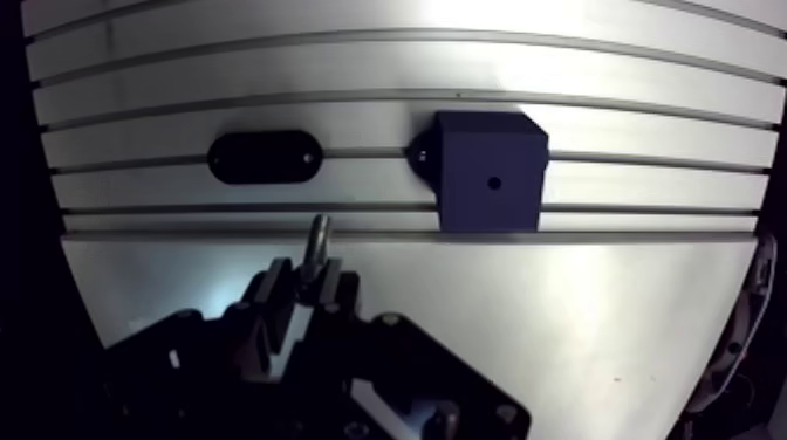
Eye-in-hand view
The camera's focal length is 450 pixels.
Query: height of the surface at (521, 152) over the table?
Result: Its height is 7 centimeters.
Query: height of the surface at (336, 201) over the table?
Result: Its height is 0 centimeters.
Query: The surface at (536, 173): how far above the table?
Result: Its height is 7 centimeters.
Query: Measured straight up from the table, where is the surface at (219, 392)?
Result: It's 30 centimeters up.
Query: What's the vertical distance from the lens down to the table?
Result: The camera is at 37 centimeters.
